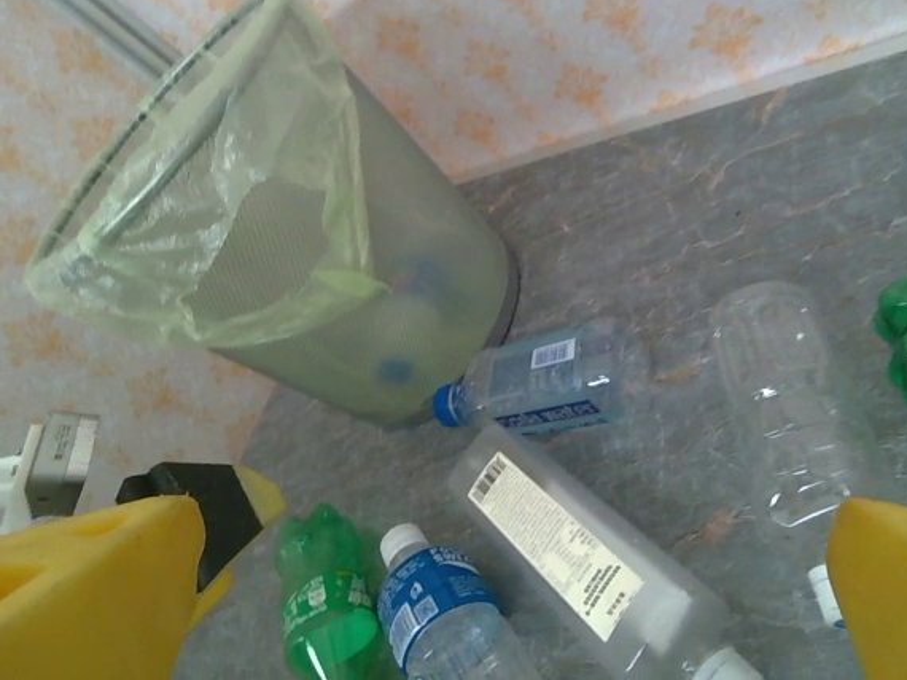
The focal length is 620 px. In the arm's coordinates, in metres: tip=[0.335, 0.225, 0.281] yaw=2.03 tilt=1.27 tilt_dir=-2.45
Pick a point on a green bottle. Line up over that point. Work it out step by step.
Green bottle: pixel (334, 642)
Spot straight below the gripper: below the picture
Error right in the picture ≈ -0.305 m
Error up in the picture ≈ 0.067 m
Picture right, in the arm's axes = (cos(yaw), sin(yaw)) = (cos(2.03), sin(2.03)) = (-0.443, 0.896)
Picture up, in the arm's axes = (-sin(yaw), cos(yaw)) = (-0.896, -0.443)
Move = error right * picture right + error up * picture up = -0.305 * (-0.443, 0.896) + 0.067 * (-0.896, -0.443) = (0.075, -0.303) m
New position = tip + move = (0.335, 0.225) + (0.075, -0.303) = (0.410, -0.078) m
Distance to move = sqrt(0.075^2 + (-0.303)^2) = 0.312 m
Lined up before moving (within 0.02 m)? 0.312 >= 0.02, so no
